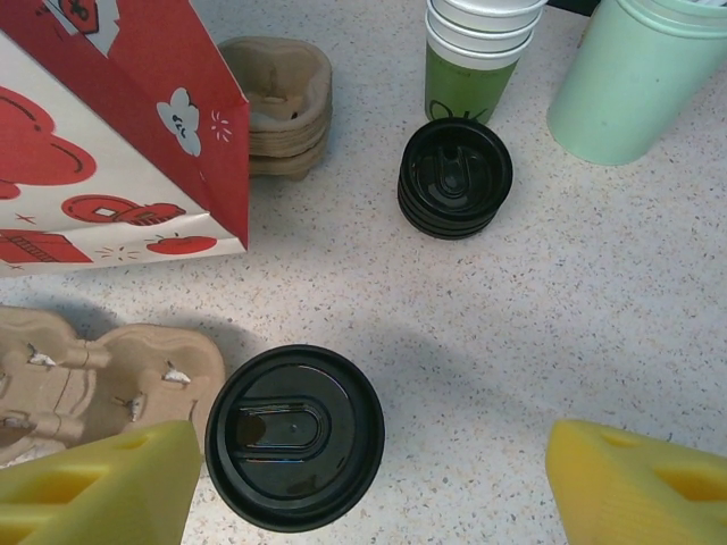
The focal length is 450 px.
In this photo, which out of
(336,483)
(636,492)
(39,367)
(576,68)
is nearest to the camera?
(636,492)

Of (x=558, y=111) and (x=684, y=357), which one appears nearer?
(x=684, y=357)

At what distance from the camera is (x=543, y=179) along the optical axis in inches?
16.68

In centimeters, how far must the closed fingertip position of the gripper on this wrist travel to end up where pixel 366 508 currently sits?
24.2

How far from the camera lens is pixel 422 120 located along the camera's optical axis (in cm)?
45.5

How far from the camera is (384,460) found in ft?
1.033

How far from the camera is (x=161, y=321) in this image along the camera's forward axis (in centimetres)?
35.9

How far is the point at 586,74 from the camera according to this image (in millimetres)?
380

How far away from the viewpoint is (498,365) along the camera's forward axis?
34.6 centimetres

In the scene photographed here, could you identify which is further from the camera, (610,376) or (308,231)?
(308,231)

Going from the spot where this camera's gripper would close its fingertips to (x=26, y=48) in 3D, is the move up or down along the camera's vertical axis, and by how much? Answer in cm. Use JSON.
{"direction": "up", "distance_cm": 9.9}

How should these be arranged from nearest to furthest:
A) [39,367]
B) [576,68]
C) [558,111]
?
[39,367] → [576,68] → [558,111]

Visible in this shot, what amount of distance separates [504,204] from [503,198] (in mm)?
61

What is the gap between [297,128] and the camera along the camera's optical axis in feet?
1.094

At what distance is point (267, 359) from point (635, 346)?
29.2 cm

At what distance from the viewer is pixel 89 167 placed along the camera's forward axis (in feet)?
0.562

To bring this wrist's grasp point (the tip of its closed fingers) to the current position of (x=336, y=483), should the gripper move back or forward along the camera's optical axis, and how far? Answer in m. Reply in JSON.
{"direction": "forward", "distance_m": 0.110}

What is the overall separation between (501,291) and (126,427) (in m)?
0.309

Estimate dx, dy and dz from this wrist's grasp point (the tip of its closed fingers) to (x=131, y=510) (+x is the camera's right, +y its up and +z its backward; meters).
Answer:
(-0.038, -0.002, 0.024)

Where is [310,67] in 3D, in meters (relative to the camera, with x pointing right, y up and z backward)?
(-0.046, 0.177, -0.373)

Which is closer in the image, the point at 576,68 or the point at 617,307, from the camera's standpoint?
the point at 617,307

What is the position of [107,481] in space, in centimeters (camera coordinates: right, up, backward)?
(-3.8, -3.0, -6.5)

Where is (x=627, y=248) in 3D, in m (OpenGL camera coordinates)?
(0.233, 0.026, -0.391)

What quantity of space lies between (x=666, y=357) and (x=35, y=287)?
0.520 m

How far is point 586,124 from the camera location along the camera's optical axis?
0.405 m

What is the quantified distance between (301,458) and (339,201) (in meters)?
0.256

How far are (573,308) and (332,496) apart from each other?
26.0cm
